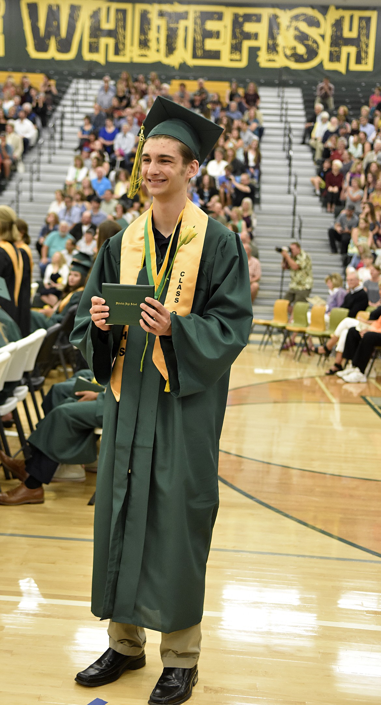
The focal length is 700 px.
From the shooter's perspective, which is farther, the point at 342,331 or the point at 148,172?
the point at 342,331

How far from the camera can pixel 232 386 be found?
8562 mm

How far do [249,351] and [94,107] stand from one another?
1042 cm

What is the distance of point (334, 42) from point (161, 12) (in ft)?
18.0

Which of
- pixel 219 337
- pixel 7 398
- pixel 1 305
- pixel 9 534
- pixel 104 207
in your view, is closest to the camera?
pixel 219 337

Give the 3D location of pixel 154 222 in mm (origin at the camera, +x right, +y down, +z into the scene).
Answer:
(-131, -467, 2533)

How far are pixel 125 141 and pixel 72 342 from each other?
15869 millimetres

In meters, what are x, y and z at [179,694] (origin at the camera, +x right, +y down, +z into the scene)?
(-0.04, 1.17, 2.40)

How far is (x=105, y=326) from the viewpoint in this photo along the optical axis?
2.33m

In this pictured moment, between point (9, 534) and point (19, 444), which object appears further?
point (19, 444)

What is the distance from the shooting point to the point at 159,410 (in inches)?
93.9

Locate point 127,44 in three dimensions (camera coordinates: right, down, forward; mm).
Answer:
(-1995, -9737, 22281)

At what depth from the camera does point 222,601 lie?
3236 millimetres

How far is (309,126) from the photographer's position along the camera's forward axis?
744 inches

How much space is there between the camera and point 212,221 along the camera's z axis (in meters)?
2.53

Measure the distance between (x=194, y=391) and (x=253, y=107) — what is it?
1831 cm

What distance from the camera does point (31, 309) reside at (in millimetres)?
8820

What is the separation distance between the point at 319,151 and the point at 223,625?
16438mm

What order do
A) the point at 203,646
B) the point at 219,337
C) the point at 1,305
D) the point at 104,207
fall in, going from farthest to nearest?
the point at 104,207 → the point at 1,305 → the point at 203,646 → the point at 219,337

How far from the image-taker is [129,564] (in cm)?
236

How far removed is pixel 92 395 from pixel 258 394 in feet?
12.3

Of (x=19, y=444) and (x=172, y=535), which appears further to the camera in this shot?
(x=19, y=444)

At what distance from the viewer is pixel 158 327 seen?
220cm
